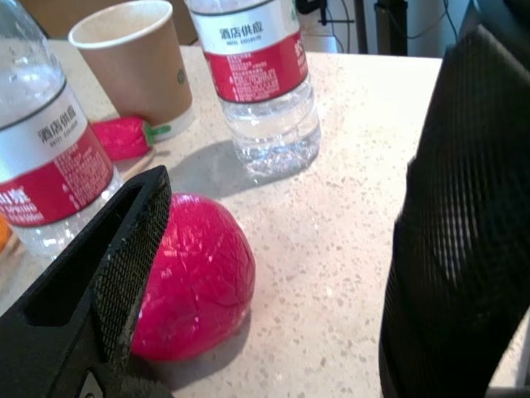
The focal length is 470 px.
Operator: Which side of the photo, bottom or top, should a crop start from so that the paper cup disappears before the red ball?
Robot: top
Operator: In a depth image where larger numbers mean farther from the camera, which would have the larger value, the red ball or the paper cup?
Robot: the paper cup
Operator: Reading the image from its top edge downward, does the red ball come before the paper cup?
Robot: no
